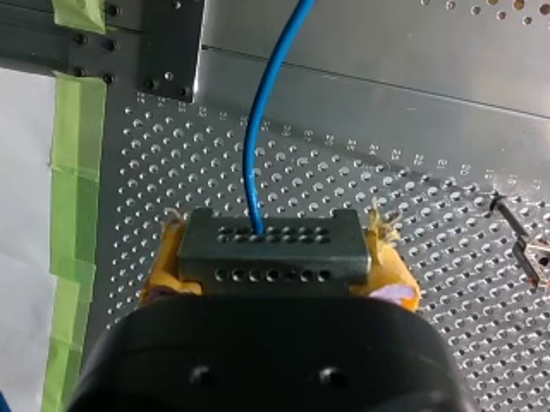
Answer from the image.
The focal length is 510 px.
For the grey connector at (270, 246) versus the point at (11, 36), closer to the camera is the grey connector at (270, 246).
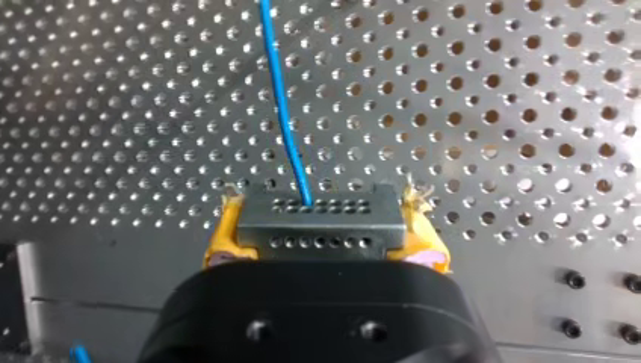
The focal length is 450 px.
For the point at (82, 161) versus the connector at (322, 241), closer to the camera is the connector at (322, 241).
